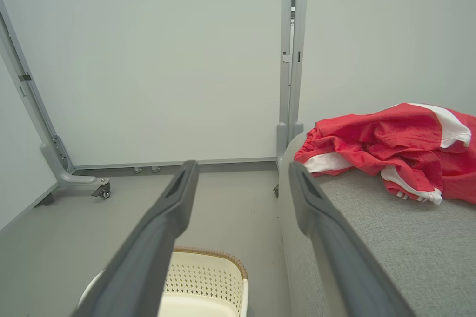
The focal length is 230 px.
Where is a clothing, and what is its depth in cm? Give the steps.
Pixel: (438, 151)
Opposite edges: (410, 198), (424, 104)
Size in pixels = sqrt((424 - 410)^2 + (198 - 104)^2) = 95 px
Real size: about 12.5 cm
Depth = focal length * real size / size in pixels = 230 * 12.5 / 95 = 30.3 cm
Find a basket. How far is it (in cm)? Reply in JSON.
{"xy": [204, 290], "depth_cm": 53.3}
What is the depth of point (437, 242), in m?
0.243
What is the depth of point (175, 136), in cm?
95.7
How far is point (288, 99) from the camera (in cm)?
87.2
